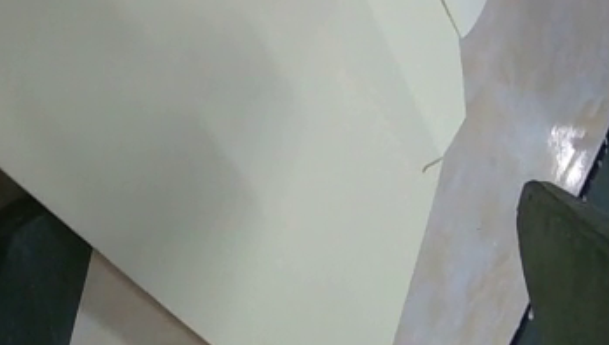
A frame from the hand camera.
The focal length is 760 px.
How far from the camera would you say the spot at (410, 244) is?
27.5 centimetres.
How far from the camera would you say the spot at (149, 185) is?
17.0 centimetres.
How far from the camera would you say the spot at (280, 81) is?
19.6 centimetres.
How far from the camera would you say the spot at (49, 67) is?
14.3 centimetres.
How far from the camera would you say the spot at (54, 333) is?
13.0 centimetres.
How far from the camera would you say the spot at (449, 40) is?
26.2 centimetres.
